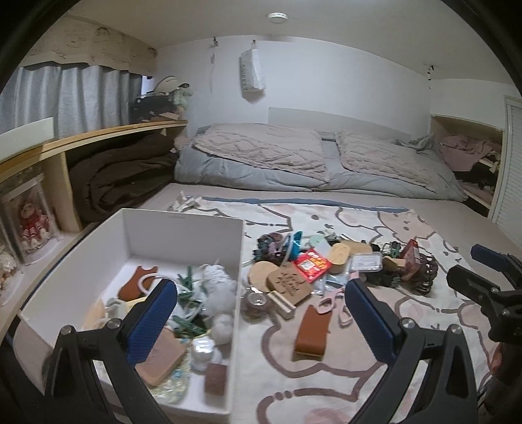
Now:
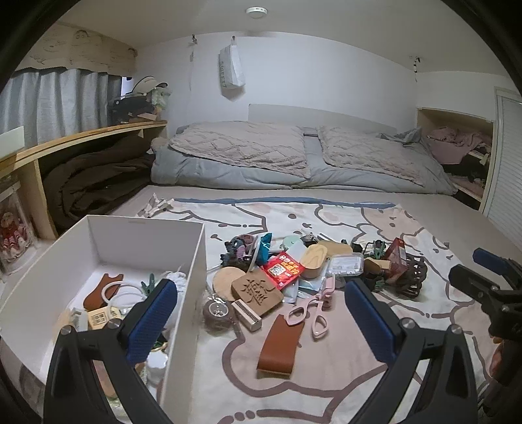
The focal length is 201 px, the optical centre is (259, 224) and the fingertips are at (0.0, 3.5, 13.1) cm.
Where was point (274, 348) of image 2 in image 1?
[307, 334]
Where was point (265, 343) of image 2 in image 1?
[299, 330]
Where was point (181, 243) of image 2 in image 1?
[219, 237]
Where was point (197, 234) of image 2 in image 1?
[238, 229]
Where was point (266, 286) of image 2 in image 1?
[298, 279]
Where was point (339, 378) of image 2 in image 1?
[363, 361]
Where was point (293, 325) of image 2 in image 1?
[322, 314]
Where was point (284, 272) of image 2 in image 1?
[313, 267]
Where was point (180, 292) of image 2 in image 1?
[220, 283]
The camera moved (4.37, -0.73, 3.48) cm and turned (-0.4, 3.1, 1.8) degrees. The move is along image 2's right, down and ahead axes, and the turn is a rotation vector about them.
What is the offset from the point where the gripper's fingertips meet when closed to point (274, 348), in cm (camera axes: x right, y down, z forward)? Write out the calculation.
Same point in image 1: (307, 334)
Lens distortion: too large to triangulate
Depth ≈ 23.0 cm
Right of the camera ≈ 2.0 cm
Down from the camera ≈ 16.5 cm
Offset = (right, down, depth) - fingertips = (2.0, 16.5, 23.0) - (0.0, 3.5, 13.1) = (2.0, 13.0, 9.9) cm
Is that point where the fingertips would close? no
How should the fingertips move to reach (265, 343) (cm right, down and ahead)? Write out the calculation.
Same point in image 1: (299, 330)
Lens distortion: too large to triangulate
Depth ≈ 23.6 cm
Right of the camera ≈ 0.9 cm
Down from the camera ≈ 16.1 cm
Offset = (right, down, depth) - fingertips = (0.9, 16.1, 23.6) - (0.0, 3.5, 13.1) = (0.9, 12.6, 10.5) cm
Is that point where the fingertips would close? no
